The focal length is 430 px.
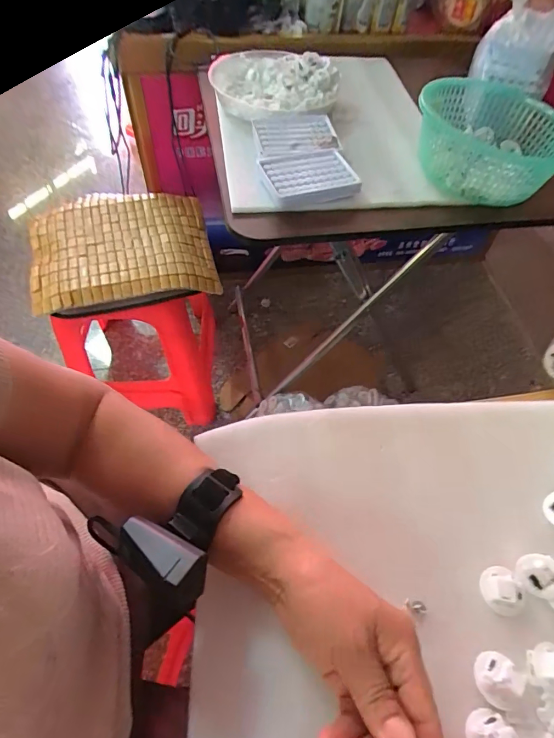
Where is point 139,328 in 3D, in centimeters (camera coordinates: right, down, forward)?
(-45.4, -13.3, 141.0)

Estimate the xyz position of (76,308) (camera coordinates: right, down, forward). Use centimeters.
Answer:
(-38.2, -11.4, 81.3)

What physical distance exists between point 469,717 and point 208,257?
2.857 feet

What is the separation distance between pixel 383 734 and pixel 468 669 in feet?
0.345

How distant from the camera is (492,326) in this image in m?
1.479

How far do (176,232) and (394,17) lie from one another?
73.2 centimetres

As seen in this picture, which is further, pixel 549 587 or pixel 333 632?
pixel 549 587

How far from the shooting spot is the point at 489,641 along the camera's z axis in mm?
313

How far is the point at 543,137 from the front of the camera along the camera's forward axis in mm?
696

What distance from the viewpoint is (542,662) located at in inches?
11.63

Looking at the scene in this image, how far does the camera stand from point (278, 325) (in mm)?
1457

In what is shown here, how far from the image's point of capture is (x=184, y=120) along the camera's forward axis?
1079mm

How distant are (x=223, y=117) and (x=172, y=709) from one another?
0.840m

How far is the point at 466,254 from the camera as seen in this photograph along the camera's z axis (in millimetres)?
1571

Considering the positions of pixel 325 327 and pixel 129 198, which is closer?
pixel 129 198

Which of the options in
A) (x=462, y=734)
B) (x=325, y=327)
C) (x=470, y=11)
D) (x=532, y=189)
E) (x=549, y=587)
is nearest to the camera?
(x=462, y=734)

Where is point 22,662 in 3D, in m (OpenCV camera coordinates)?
(-0.134, 0.154, 0.224)

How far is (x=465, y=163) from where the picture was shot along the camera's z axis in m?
0.628

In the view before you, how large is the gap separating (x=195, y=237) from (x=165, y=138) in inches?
14.29

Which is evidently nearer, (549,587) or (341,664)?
(341,664)

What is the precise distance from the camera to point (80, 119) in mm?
2356

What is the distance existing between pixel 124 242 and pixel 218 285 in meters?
0.222

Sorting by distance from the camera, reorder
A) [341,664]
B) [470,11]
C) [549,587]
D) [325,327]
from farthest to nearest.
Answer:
[325,327] > [470,11] > [549,587] > [341,664]
